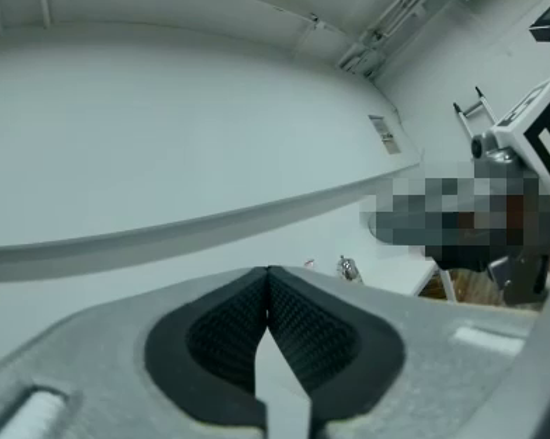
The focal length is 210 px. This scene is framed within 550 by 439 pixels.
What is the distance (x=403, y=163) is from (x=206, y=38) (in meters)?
2.503

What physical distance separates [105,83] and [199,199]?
3.032 feet

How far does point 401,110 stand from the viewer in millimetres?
2541

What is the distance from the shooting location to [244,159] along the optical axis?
121.4 centimetres

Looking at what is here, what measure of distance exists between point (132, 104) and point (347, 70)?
267.7cm

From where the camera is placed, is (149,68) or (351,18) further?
(351,18)

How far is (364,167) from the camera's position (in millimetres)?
1799

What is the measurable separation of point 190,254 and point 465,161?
10.442ft

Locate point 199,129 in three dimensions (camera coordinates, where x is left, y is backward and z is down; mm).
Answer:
(443, -1112, -513)

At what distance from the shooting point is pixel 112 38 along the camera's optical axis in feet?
2.944

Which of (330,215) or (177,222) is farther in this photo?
(330,215)

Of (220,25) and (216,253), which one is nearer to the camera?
(216,253)

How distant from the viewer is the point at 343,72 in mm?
2251

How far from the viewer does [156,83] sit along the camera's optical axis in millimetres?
1022

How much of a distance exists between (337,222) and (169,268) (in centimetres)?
122.8

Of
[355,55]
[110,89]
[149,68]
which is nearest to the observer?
[110,89]

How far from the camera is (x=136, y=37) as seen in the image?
992mm

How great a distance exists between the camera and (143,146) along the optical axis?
935 mm

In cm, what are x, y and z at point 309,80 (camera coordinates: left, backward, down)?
(-36.0, -179.5, -136.5)

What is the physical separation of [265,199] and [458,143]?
2.700 m

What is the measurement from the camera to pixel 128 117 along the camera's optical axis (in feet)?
2.991

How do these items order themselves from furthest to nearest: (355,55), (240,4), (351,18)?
(355,55) > (351,18) > (240,4)

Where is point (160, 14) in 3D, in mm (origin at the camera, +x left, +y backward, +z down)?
(909, -1026, -1548)
